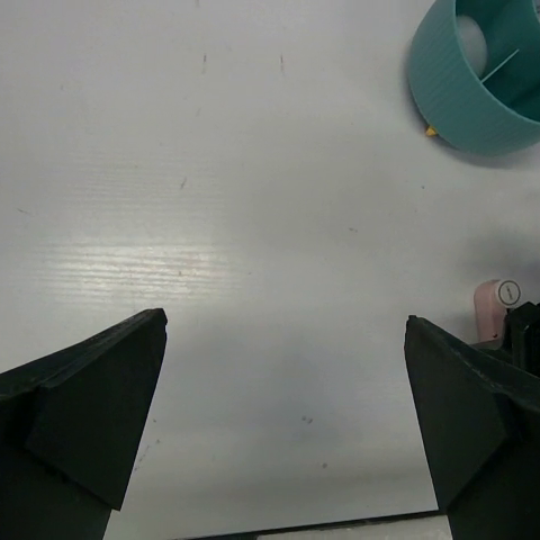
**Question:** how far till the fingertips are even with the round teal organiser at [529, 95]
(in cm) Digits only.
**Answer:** 26.2

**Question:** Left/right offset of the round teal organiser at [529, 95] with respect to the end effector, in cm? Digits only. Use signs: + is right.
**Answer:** 19.2

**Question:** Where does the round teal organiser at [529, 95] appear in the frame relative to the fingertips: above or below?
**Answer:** above

